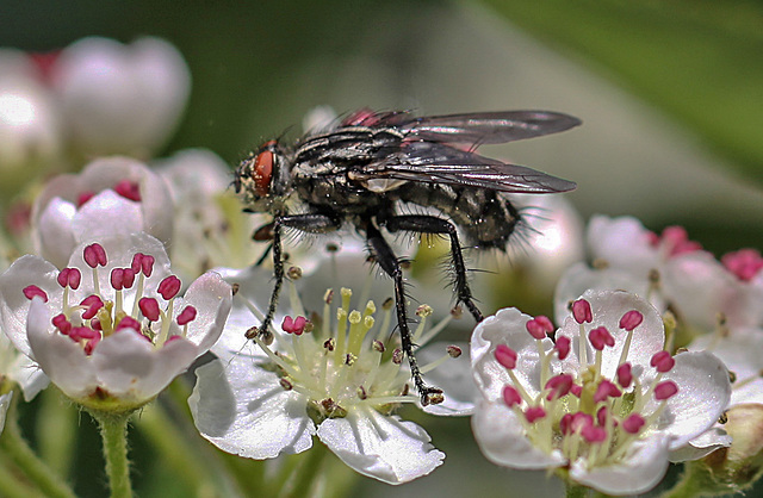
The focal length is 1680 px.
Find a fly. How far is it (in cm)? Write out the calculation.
Location: (391, 179)
Edges: (248, 207), (570, 181)
Apparent size = sqrt((570 - 248)^2 + (207 - 181)^2) = 323 px
Physical size ≈ 1.3 cm
Depth = focal length * physical size / apparent size = 1680 * 1.3 / 323 = 6.8 cm
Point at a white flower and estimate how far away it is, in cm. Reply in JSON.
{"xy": [315, 386], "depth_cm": 6.3}
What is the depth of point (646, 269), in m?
0.07
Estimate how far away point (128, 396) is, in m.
0.06
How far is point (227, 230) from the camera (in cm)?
7.3
